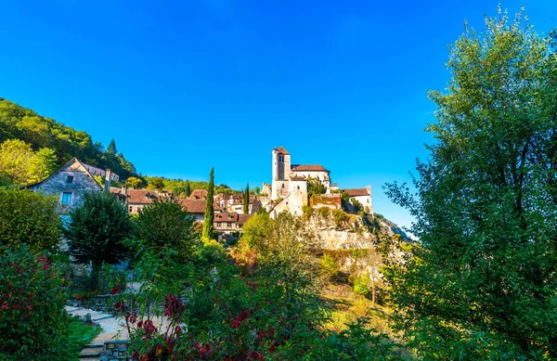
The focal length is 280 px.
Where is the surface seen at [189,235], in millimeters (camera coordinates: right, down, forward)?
(-7079, 4373, 22719)

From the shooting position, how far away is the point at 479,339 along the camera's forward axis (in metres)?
4.20

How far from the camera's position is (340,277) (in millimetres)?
40062

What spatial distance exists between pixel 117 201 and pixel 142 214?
6.66 feet

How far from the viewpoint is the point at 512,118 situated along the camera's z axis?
21.5 feet

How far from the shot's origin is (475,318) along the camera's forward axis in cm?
677

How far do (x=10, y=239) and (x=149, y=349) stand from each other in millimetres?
18997

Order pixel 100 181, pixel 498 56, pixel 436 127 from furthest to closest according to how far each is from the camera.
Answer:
pixel 100 181
pixel 436 127
pixel 498 56

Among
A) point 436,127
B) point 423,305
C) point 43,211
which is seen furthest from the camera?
point 43,211

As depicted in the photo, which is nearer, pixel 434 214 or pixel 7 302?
pixel 7 302

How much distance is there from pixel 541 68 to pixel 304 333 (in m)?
8.67

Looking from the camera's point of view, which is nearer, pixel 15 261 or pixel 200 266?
pixel 15 261

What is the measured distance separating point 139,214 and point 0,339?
59.9 feet

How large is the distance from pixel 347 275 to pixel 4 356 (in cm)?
4008

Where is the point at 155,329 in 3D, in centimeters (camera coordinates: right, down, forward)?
(-235, 286, 545)

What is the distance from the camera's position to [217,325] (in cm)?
557

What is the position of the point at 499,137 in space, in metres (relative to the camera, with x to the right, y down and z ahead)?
(5.62, -1.08, 7.22)

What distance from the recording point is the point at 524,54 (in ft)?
29.7

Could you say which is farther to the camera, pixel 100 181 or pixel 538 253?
pixel 100 181

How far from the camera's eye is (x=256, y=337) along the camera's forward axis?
558 centimetres

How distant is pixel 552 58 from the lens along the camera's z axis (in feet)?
23.7

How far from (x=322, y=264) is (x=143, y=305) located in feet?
118

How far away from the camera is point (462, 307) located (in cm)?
656
